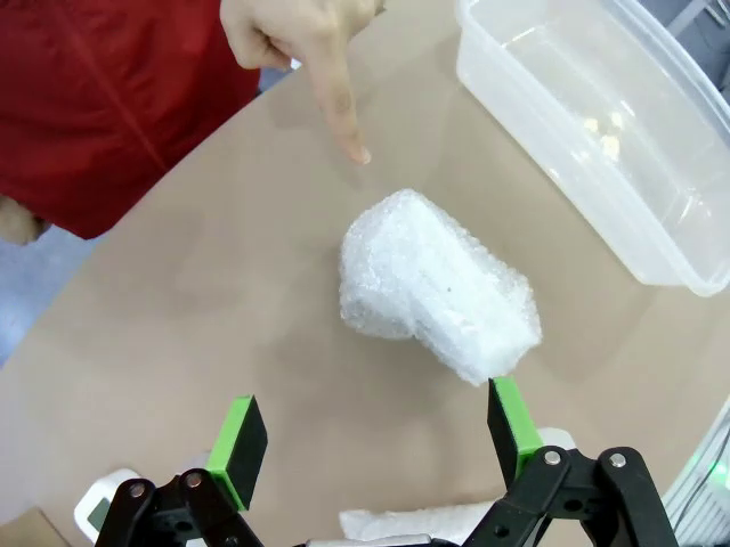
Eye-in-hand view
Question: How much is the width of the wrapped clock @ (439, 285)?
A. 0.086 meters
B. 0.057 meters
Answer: A

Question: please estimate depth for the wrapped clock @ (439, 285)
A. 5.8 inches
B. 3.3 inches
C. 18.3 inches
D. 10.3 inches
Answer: D

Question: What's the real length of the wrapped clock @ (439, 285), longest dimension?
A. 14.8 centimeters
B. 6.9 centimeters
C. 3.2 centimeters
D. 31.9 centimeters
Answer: A

